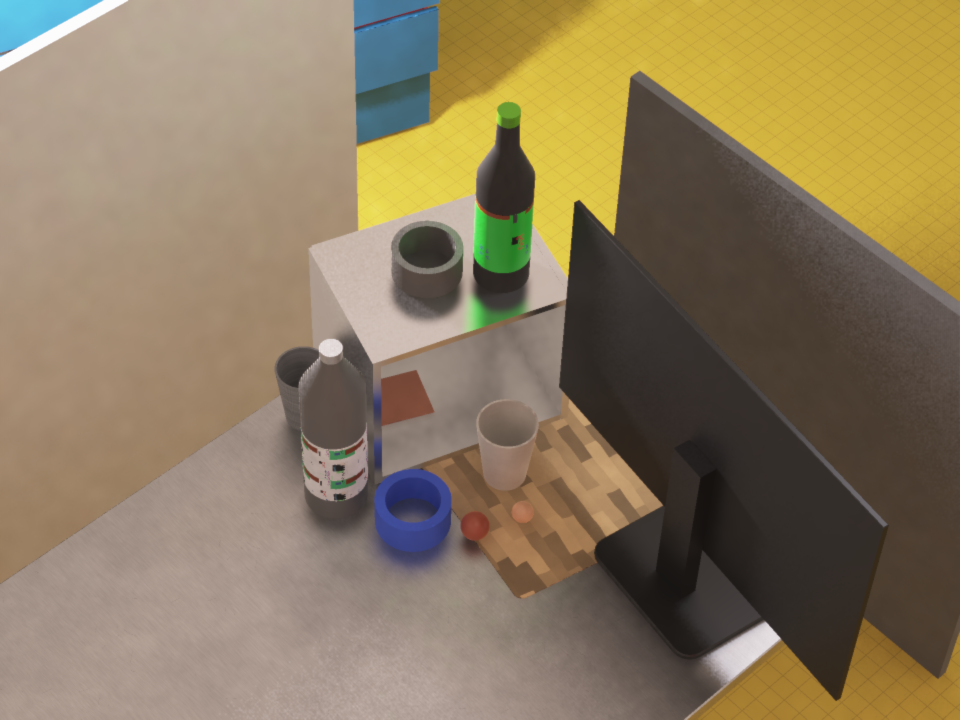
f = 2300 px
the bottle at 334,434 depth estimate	3.01 m.
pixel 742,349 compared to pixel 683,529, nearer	Pixel 683,529.
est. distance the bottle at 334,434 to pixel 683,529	0.47 m.
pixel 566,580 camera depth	3.09 m.
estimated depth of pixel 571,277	2.99 m.
